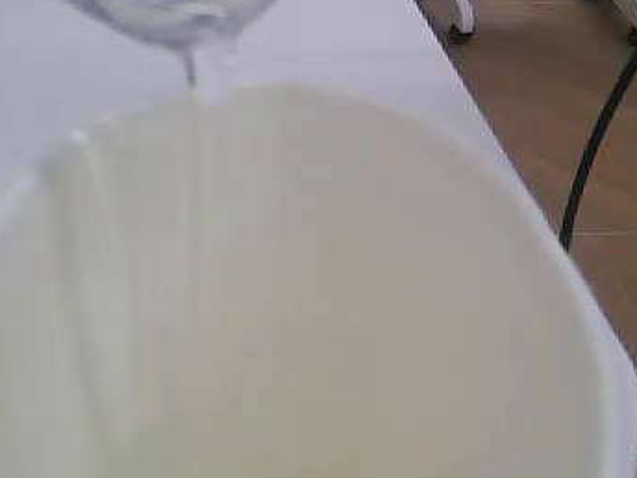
**I'm trying to figure out if the spot at pixel (337, 67) or the spot at pixel (513, 91) is closer to the camera. Which?**
the spot at pixel (337, 67)

**Compared with the spot at pixel (536, 32), is the spot at pixel (608, 232) closer to the camera?**
yes

**I want to know how far the spot at pixel (547, 143) is from the camera. (in metres)**
1.52 m

**What is the true 3D distance from the spot at pixel (608, 232) to the spot at pixel (547, 143)? (in metres)**
0.20 m

**dist the spot at pixel (337, 67) to the spot at pixel (595, 32)? (in metres)**
1.58 m

